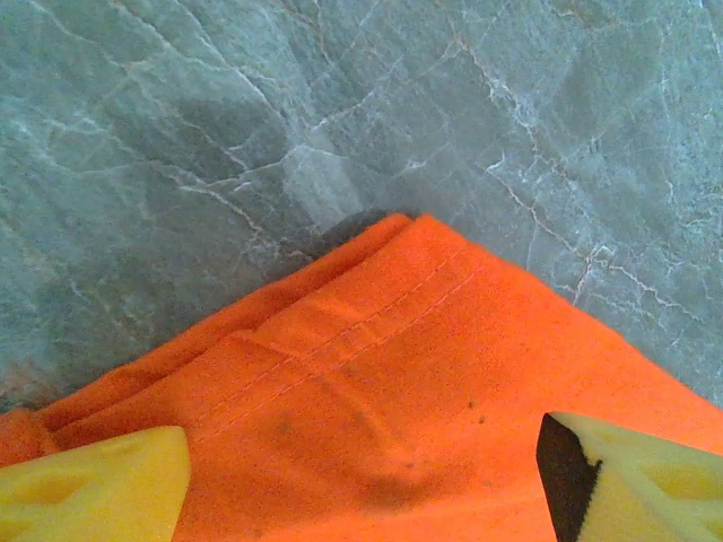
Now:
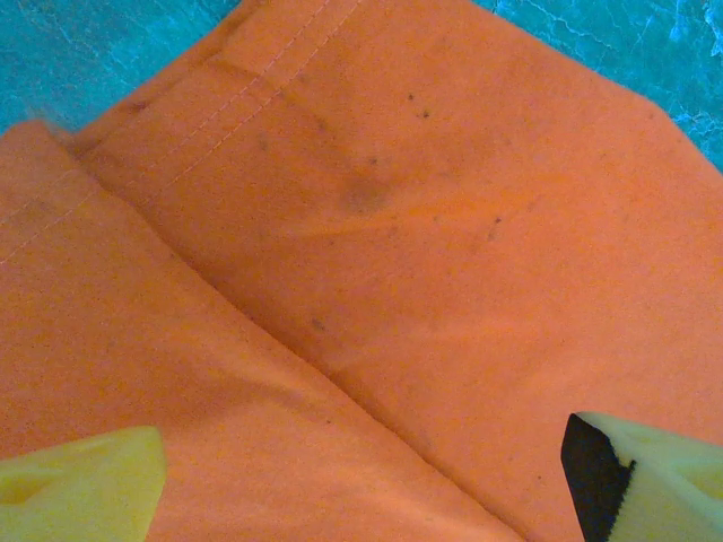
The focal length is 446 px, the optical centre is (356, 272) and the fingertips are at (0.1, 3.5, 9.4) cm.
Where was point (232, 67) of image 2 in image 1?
[265, 347]
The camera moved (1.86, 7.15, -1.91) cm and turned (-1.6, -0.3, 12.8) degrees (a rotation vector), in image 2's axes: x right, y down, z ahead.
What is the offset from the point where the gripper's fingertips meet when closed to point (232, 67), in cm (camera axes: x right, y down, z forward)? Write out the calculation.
Match in image 1: (265, 347)
Lens distortion: small
Corrected for the turn = (265, 347) rotated by (1.6, 0.3, -12.8) degrees = (285, 352)
Disparity in y = 352 - 67 = 285 px
Pixels from centre = 352 - 272 = 80 px
Depth = (focal length · move down - pixels from centre · move ahead) / disparity = (446 · 7.15 - 80 · (-1.91)) / 285 = (3188.9 - (-152.8)) / 285 = 3341.7 / 285 = 11.7 cm
Right of the camera = (x - centre x) · depth / focal length = (232 - 356) · 11.7 / 446 = -3.3 cm
Down from the camera = (y - centre y) · depth / focal length = (67 - 272) · 11.7 / 446 = -5.4 cm
Offset = (right, down, depth) - fingertips = (-3.3, -5.4, 11.7) - (0.1, 3.5, 9.4) = (-3.4, -8.9, 2.3) cm
Between the fingers? no
